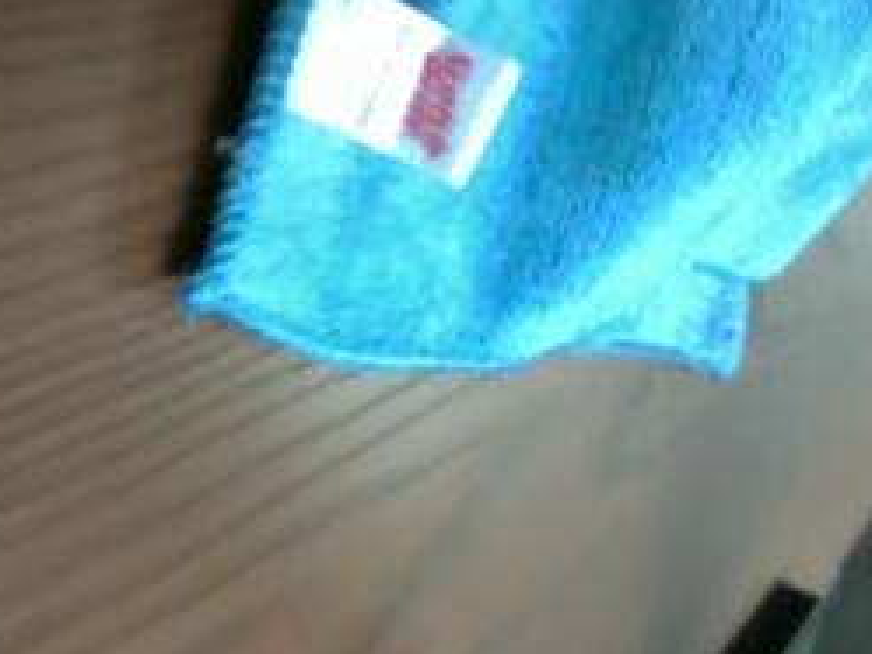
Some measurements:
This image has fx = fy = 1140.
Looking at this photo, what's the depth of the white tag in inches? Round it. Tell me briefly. Depth: 7 in.
